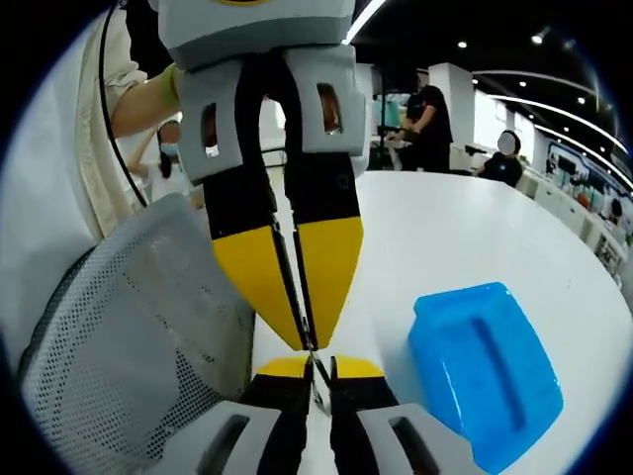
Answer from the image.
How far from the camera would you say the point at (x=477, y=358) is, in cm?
about 14.9 cm
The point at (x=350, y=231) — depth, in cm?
about 6.4 cm
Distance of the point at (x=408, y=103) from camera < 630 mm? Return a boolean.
false
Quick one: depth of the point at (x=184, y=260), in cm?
about 18.2 cm
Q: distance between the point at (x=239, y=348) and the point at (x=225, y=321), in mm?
about 35 mm
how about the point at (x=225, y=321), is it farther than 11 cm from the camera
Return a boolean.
true
